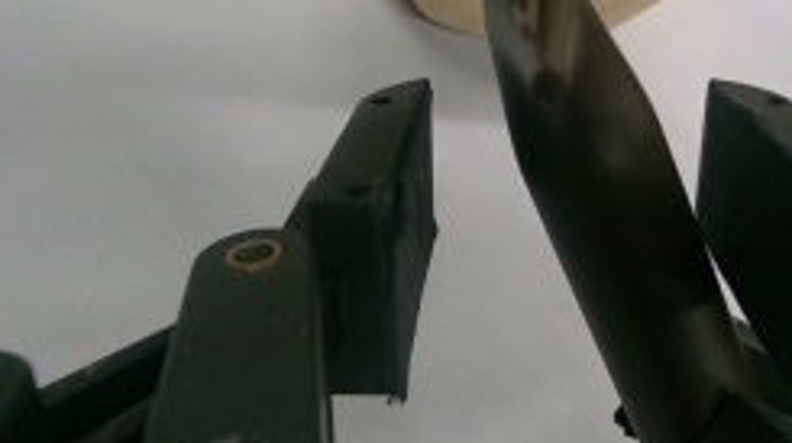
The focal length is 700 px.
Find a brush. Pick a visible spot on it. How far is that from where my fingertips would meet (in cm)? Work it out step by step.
Where the fingertips would meet: at (560, 142), depth: about 11.2 cm
Brush: at (589, 179), depth: about 8.8 cm
Forward = object depth - fingertip depth = 8.8 - 11.2 = -2.4 cm
Right of the fingertips: about 0.2 cm
Down from the fingertips: about 0.4 cm
Distance = sqrt(forward^2 + right^2 + down^2) = sqrt((-2.4)^2 + 0.2^2 + 0.4^2) = 2.4 cm
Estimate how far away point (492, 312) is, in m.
0.19
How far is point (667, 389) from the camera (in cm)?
9.1
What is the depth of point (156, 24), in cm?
16.2
